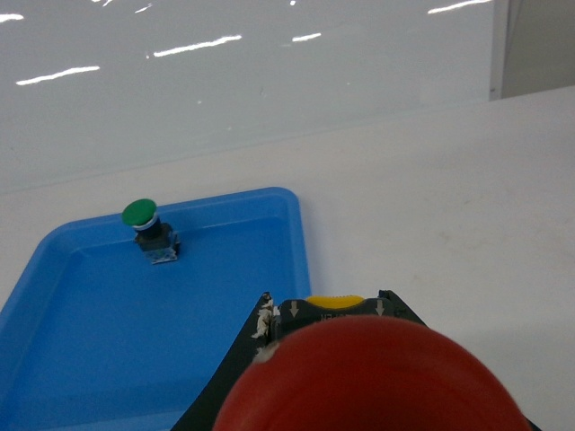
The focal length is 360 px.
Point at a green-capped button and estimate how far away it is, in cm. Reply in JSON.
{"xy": [138, 213], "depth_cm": 37.5}
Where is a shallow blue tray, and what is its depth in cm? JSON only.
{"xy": [114, 338], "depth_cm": 36.3}
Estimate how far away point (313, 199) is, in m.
0.466
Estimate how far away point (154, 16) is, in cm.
49.7
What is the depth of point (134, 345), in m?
0.355
